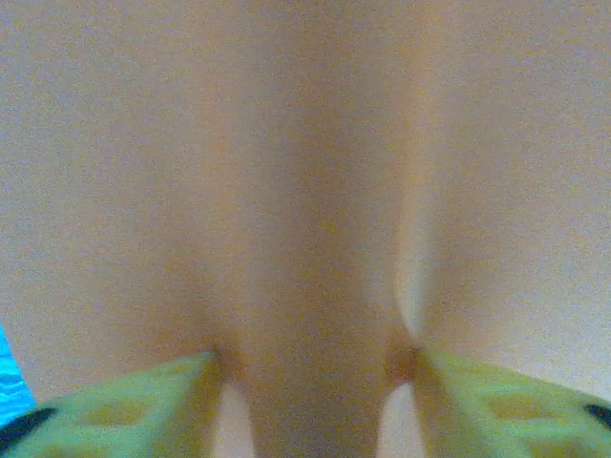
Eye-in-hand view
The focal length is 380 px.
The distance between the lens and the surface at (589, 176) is 73 millimeters.
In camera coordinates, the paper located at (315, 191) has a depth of 71 millimeters.
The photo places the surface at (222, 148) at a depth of 70 millimeters.
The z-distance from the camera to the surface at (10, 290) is 84 millimeters.
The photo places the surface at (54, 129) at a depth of 70 millimeters.
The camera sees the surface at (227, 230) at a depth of 77 millimeters.
